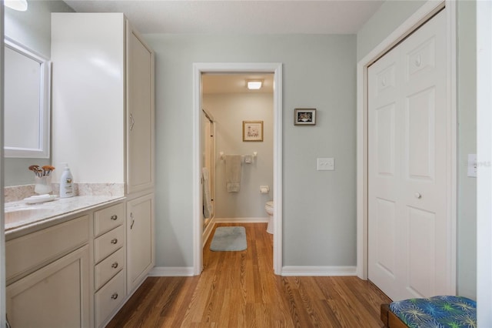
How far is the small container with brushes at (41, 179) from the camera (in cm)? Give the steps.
Edges: (42, 165), (42, 194)
Physical span ≈ 19.8 cm
Span in the image = 194 - 165 = 29 px
Focal length ≈ 210 px
Distance = focal length × physical span / span in the image = 210 × 19.8 / 29 = 143.4 cm
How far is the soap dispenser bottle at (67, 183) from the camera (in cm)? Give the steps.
Edges: (66, 164), (66, 197)
Physical span ≈ 23.3 cm
Span in the image = 197 - 164 = 33 px
Distance = focal length × physical span / span in the image = 210 × 23.3 / 33 = 148.3 cm
